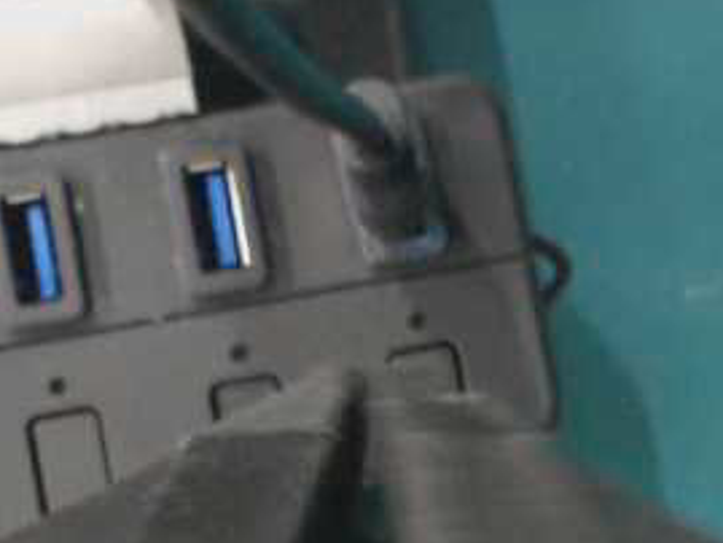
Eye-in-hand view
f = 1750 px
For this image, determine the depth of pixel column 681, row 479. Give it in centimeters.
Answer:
~25.0 cm
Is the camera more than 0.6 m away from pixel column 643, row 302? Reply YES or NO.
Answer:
NO
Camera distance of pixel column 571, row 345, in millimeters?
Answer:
~253 mm
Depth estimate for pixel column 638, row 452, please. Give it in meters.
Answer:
~0.251 m
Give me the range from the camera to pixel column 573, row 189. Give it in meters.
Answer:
~0.256 m
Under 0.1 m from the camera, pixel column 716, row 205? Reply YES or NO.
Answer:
NO
